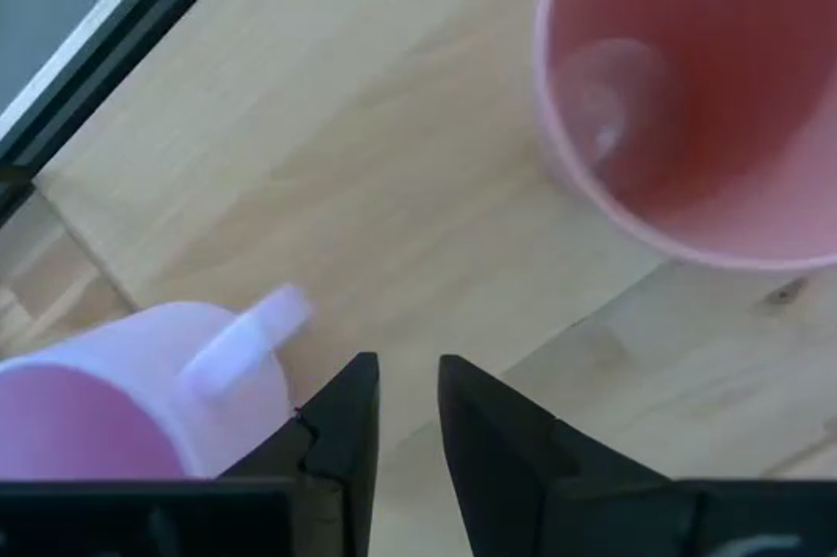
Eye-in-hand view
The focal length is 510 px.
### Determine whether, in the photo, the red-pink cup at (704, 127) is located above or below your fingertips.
above

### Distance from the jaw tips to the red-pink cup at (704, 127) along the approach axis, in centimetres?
approx. 9.0 centimetres

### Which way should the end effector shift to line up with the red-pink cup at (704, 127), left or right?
right

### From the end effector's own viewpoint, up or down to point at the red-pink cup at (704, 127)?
up

